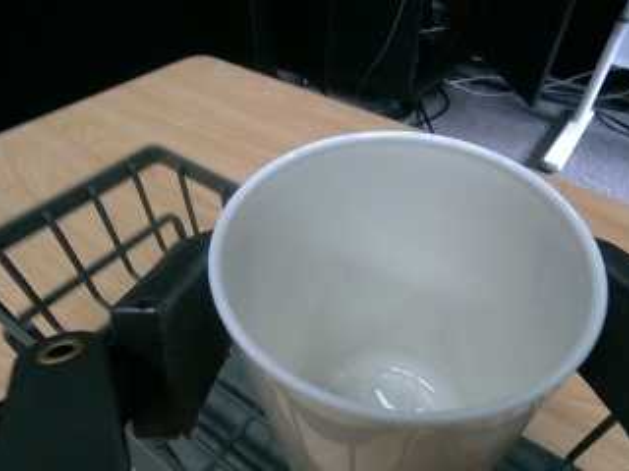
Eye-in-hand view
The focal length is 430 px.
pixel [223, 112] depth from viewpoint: 437 mm
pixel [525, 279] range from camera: 89 mm
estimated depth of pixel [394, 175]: 103 mm
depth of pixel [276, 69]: 1501 mm
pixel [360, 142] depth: 96 mm
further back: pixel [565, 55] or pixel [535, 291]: pixel [565, 55]
